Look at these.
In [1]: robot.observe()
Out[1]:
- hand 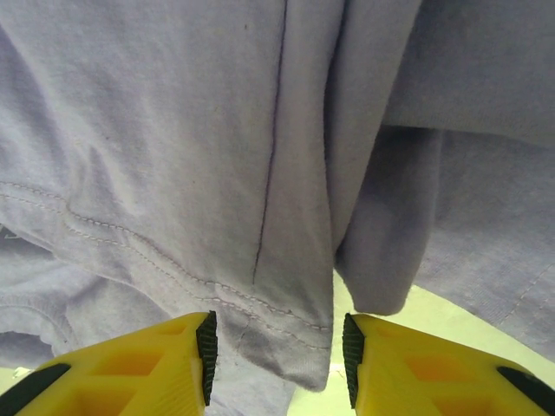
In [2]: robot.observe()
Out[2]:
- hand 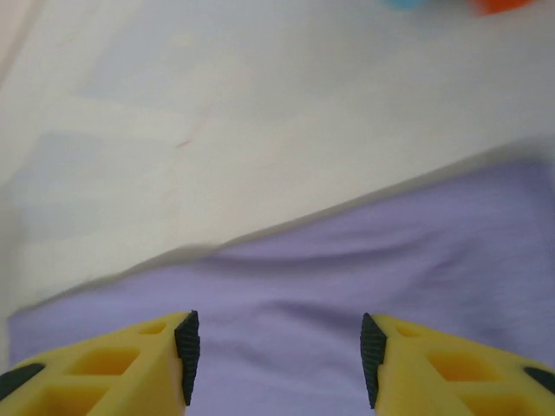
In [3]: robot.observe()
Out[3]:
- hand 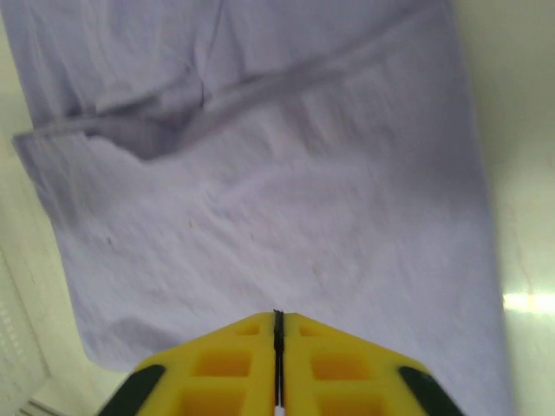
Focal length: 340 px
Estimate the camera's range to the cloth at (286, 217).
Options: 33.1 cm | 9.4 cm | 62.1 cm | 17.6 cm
17.6 cm
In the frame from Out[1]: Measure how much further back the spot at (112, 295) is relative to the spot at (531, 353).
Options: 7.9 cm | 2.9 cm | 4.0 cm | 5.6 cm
2.9 cm
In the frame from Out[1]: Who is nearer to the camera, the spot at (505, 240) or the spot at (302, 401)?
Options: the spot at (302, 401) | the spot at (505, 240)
the spot at (505, 240)
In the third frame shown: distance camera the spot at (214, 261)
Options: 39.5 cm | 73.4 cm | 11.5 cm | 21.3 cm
21.3 cm
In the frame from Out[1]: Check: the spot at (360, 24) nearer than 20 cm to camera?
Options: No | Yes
Yes
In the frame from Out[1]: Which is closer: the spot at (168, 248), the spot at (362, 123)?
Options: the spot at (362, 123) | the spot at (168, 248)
the spot at (362, 123)
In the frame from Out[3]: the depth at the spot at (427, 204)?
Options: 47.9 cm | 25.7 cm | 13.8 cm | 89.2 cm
13.8 cm
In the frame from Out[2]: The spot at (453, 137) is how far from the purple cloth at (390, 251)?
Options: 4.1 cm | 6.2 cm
6.2 cm
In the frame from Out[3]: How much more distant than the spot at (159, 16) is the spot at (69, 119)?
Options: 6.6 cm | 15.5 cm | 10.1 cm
6.6 cm
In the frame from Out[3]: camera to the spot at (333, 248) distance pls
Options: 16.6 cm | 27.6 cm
16.6 cm
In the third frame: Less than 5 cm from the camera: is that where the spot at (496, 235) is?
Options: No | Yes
No
